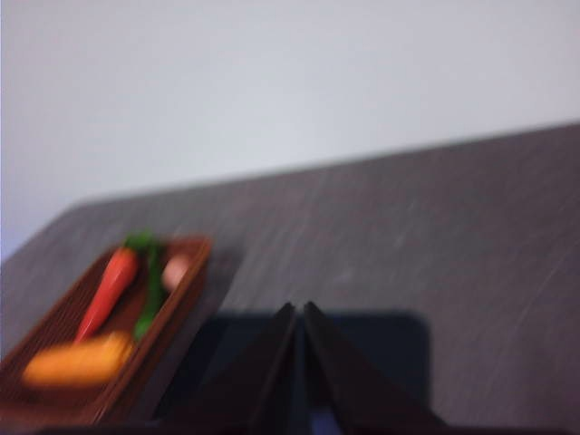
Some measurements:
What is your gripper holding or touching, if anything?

Your gripper doesn't appear to be holding anything.

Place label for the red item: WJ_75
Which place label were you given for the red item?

WJ_75

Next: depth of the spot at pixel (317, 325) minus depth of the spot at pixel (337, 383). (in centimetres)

Roughly 2.6 cm

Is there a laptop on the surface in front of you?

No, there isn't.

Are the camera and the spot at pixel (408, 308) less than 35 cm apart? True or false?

False

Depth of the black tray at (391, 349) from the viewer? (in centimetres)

Roughly 40.5 cm

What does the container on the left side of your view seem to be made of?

It looks like wood.

